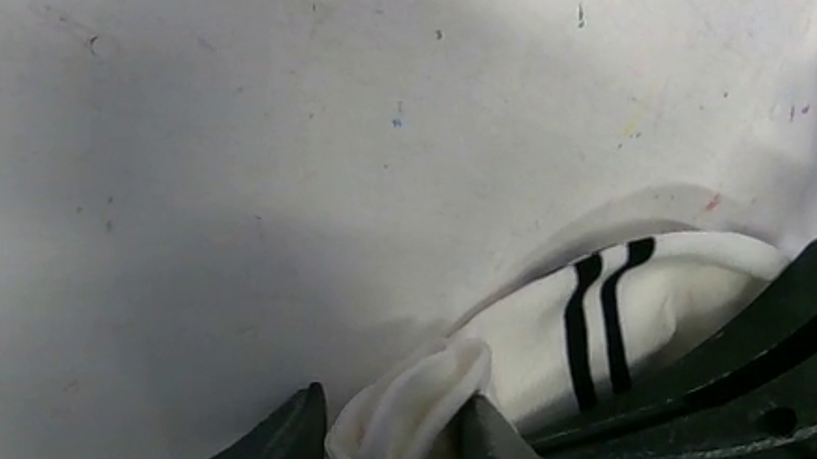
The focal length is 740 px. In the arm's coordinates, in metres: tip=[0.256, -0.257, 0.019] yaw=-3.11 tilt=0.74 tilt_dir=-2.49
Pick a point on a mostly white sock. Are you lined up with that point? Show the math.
Mostly white sock: pixel (564, 343)
Where the gripper would land if lowered straight down: (389, 406)
Error right in the image ≈ 0.055 m
Error up in the image ≈ -0.005 m (measured in the arm's xy plane; from this camera angle, the point appears above the landing spot)
Image right, in the arm's axes = (cos(yaw), sin(yaw)) = (cos(-3.11), sin(-3.11)) = (-1.000, -0.032)
Image up, in the arm's axes = (-sin(yaw), cos(yaw)) = (0.032, -1.000)
Move = error right × image right + error up × image up = 0.055 × (-1.000, -0.032) + (-0.005) × (0.032, -1.000) = (-0.055, 0.003) m
Goal = tip + move = (0.256, -0.257) + (-0.055, 0.003) = (0.201, -0.254) m
Length of the move = √((-0.055)² + 0.003²) = 0.055 m
Lined up (within 0.02 m)? 0.055 ≥ 0.02, so no
